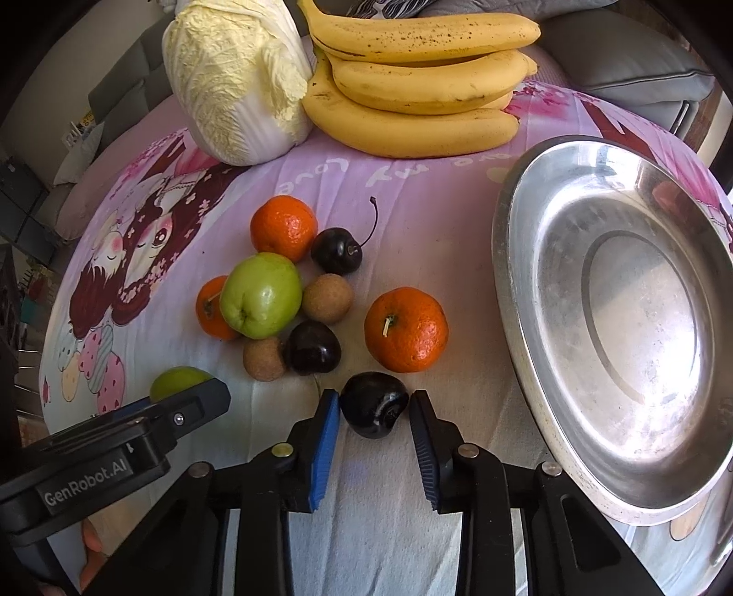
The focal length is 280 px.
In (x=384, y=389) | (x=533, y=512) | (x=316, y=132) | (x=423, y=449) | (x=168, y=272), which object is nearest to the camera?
(x=533, y=512)

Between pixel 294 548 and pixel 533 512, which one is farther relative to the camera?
pixel 294 548

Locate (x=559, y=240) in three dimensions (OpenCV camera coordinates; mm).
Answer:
(107, -47, 130)

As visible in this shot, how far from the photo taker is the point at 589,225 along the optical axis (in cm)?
12.9

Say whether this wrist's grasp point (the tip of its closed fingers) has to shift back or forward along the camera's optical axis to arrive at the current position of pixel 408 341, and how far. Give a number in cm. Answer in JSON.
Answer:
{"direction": "back", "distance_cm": 2.1}

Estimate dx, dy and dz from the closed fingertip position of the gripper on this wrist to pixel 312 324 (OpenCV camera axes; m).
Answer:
(-0.029, -0.036, 0.003)

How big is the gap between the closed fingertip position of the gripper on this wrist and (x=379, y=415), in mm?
21

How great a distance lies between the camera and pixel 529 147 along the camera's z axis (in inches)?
6.34

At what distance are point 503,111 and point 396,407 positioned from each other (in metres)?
0.264

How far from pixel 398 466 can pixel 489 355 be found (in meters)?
0.065

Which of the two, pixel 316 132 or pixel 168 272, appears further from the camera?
pixel 316 132

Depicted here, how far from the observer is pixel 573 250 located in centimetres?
12.7

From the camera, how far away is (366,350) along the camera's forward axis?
135mm

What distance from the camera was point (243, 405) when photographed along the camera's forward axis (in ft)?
0.448

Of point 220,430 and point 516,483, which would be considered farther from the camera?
point 220,430

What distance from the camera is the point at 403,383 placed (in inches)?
4.92

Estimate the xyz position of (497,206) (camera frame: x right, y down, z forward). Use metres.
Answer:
(0.058, -0.054, 0.113)

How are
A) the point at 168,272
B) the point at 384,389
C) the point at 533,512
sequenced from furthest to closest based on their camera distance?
the point at 168,272
the point at 384,389
the point at 533,512

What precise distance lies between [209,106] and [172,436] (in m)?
0.200

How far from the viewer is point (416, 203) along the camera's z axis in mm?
157

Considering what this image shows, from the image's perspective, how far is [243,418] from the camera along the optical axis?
13.4 cm

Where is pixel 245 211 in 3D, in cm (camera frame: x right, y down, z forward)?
(-9.5, -8.4, 18.4)

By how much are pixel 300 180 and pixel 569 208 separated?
0.602ft

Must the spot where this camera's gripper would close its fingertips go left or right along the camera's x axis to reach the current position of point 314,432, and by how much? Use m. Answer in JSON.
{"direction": "left", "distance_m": 0.020}

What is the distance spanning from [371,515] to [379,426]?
45mm

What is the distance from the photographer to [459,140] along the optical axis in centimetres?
15.9

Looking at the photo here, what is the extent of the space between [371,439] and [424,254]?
0.316ft
